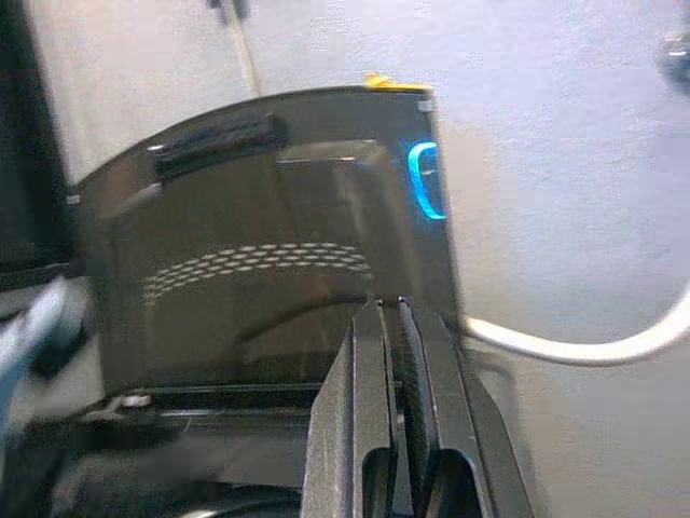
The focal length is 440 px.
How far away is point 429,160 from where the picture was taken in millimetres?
379

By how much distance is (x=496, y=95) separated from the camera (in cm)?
51.6

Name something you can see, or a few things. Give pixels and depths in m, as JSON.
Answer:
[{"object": "lid", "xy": [271, 260], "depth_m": 0.457}]

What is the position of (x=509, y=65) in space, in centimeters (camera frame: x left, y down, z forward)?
(-19.4, -22.1, 50.9)

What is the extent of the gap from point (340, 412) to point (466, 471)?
21 millimetres

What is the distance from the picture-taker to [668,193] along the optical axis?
18.47 inches

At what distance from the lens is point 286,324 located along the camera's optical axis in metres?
0.469

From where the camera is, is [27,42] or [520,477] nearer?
[520,477]

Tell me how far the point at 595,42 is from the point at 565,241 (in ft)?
0.729

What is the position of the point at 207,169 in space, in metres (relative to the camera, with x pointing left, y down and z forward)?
(0.143, -0.086, 0.452)

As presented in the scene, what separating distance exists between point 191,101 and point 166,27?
0.382ft

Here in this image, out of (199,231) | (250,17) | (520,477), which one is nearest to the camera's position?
(520,477)

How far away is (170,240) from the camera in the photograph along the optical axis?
485 millimetres

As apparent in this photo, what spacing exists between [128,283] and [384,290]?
0.309m

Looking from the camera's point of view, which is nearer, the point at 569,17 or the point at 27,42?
the point at 569,17

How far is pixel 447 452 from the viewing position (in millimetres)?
66

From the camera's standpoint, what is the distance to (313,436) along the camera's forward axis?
71 mm

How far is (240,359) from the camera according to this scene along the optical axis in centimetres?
50.4
